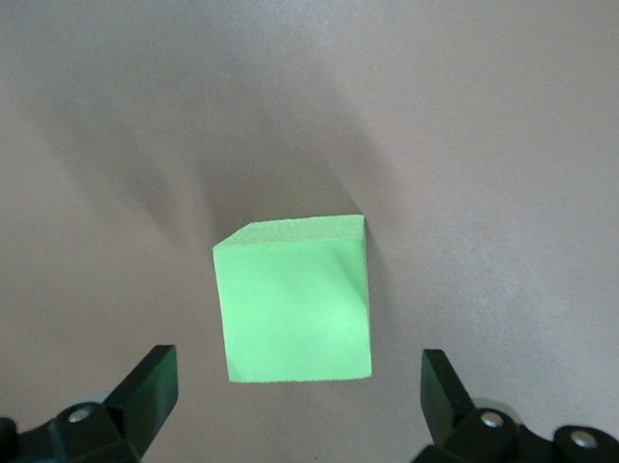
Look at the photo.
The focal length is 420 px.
Seen from the hand camera, aiming at the light green block @ x=293, y=298 calls for a shift up.
The lateral move that lines the hand up with the light green block @ x=293, y=298 is 0.003 m to the left.
